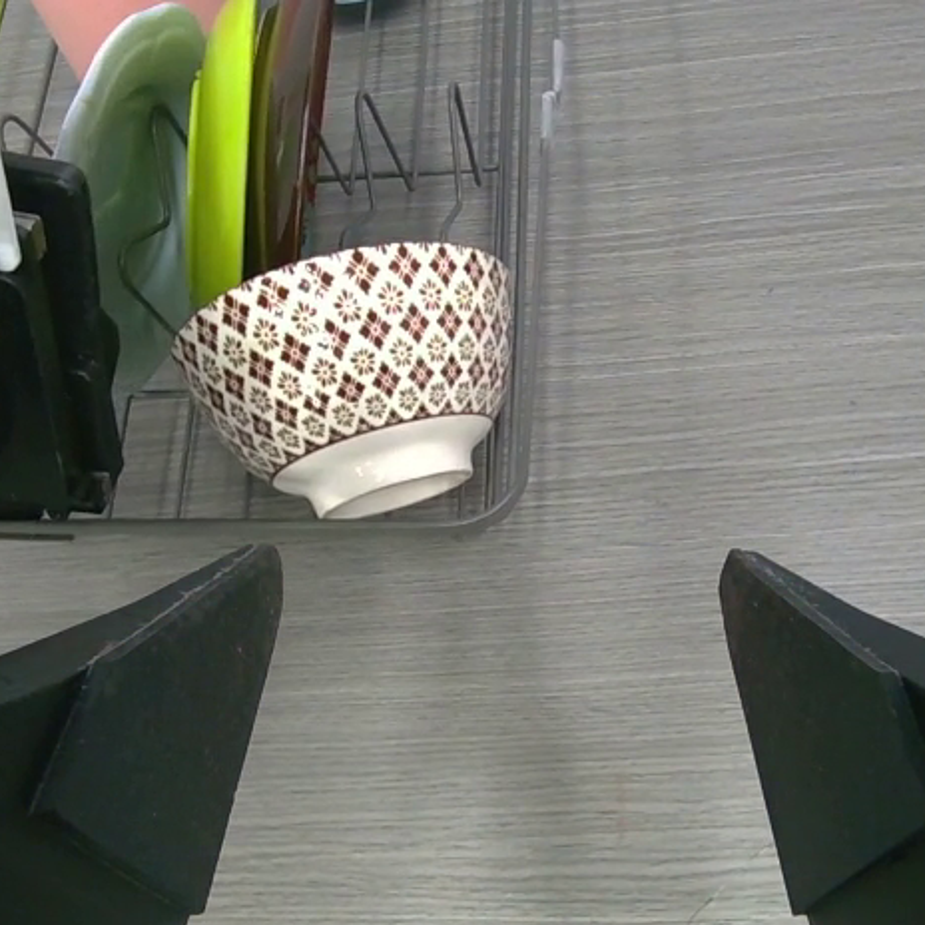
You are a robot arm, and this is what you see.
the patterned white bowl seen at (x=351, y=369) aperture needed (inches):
3.8
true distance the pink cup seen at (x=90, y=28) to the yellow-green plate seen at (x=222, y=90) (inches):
4.9
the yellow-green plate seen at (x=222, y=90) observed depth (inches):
9.5
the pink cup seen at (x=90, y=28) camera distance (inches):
12.3
